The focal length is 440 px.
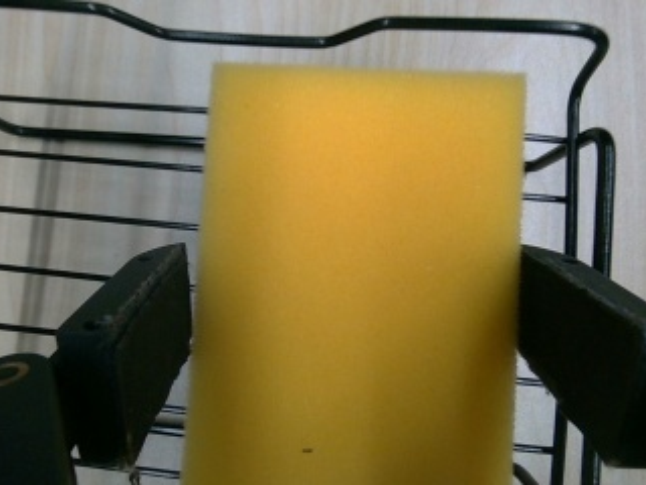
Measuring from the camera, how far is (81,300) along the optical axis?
0.16 m

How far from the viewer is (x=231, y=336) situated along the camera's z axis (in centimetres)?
9.0

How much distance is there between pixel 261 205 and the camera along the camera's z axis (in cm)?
9.2

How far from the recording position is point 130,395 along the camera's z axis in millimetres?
67

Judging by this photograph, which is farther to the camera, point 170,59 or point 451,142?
point 170,59

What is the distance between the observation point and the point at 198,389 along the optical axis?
3.23 inches

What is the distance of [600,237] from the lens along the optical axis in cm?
11.4

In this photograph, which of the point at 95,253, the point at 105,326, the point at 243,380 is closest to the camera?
the point at 105,326

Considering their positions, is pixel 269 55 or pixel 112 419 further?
pixel 269 55

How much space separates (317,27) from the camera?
0.16 metres

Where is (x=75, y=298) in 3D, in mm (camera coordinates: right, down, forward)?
(-90, 20, 157)

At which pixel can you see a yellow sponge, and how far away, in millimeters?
(358, 273), 91 millimeters

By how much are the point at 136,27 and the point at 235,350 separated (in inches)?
3.58

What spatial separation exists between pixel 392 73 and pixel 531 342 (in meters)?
0.06

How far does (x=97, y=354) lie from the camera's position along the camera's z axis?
0.06 meters

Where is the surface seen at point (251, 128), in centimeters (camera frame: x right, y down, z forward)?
(-1.5, -2.4, 9.3)

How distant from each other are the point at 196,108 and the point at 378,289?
106mm

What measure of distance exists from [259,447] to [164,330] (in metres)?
0.03
